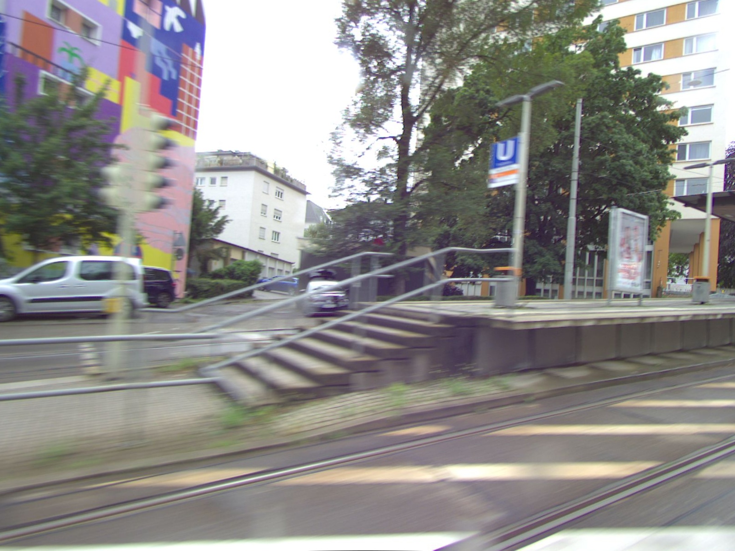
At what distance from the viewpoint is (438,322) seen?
597 cm

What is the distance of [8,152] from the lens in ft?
39.3

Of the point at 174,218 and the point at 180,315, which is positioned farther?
the point at 174,218

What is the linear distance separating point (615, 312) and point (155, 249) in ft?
67.0

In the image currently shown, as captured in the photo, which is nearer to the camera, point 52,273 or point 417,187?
point 52,273

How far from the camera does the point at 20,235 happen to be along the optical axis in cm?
1627

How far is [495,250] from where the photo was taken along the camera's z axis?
27161 mm

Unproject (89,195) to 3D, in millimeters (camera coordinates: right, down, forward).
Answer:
(-8866, -2436, 14466)

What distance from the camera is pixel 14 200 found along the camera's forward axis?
43.8ft

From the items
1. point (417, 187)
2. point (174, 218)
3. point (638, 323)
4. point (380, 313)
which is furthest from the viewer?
point (174, 218)

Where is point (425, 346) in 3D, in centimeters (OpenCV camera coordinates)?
(76, 90, 589)

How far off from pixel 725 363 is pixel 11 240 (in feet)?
67.9

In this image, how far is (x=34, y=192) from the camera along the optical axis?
12.7m

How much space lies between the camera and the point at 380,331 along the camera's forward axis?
609 centimetres

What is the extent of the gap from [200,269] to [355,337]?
27.1 m

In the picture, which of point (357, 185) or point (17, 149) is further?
point (357, 185)

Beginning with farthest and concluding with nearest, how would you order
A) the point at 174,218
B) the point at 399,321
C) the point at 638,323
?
1. the point at 174,218
2. the point at 638,323
3. the point at 399,321

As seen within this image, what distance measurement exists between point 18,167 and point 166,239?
9.24 m

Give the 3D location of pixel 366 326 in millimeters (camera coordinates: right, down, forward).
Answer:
(-12, 690, 6324)

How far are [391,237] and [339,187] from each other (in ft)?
9.73

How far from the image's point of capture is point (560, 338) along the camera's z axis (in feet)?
24.3

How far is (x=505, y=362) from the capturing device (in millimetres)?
6681

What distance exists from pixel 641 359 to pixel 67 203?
17131mm
